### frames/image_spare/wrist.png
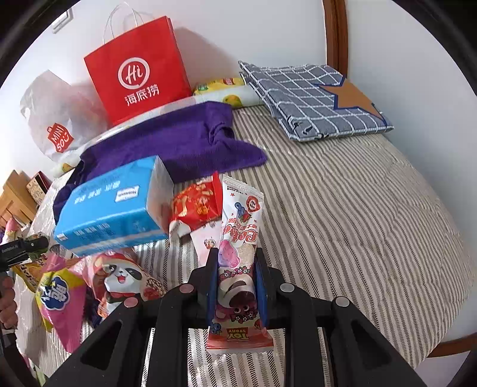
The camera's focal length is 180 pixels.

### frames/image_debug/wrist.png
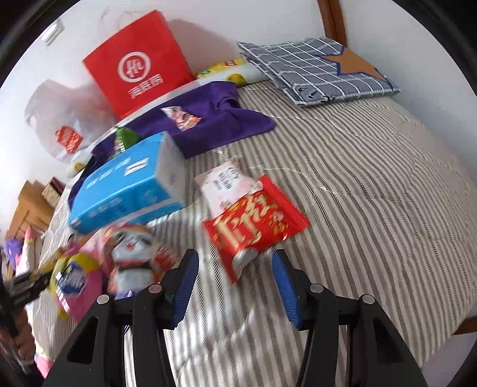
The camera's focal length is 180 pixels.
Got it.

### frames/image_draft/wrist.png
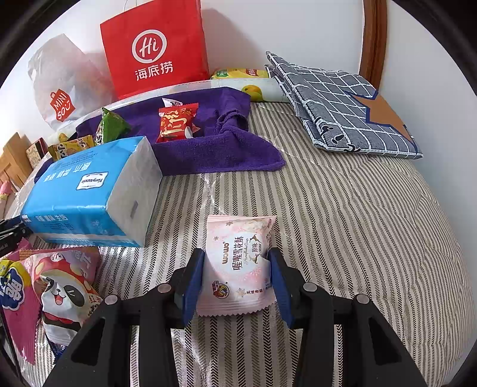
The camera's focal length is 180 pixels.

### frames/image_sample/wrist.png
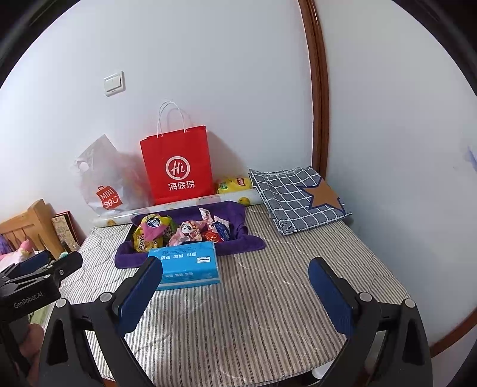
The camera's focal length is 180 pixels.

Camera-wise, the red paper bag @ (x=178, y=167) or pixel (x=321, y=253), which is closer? pixel (x=321, y=253)
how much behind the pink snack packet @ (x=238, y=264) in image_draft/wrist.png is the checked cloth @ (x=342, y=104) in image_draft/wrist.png 147 mm
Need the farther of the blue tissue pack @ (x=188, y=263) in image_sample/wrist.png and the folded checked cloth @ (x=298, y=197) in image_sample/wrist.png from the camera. the folded checked cloth
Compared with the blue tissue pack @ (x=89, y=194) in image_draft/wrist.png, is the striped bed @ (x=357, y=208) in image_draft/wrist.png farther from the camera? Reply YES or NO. YES
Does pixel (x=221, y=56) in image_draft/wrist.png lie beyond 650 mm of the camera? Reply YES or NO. NO
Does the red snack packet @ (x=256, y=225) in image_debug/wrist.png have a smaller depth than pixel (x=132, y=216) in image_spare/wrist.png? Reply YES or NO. YES
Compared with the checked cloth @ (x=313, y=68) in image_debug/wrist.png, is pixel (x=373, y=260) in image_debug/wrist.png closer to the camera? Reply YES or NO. YES
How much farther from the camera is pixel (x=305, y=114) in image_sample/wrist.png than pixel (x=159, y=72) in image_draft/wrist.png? 369 mm
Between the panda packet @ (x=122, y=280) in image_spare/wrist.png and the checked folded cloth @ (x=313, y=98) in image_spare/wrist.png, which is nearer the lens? the panda packet
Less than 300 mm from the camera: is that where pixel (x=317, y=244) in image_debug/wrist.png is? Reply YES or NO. YES
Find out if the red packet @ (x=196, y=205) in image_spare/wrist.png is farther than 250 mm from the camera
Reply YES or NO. NO
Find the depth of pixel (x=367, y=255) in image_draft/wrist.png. 118 mm
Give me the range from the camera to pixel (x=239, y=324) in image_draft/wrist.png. 96 mm
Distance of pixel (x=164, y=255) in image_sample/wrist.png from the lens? 365 mm
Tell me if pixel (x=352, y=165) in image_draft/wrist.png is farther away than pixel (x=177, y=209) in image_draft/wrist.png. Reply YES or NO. YES
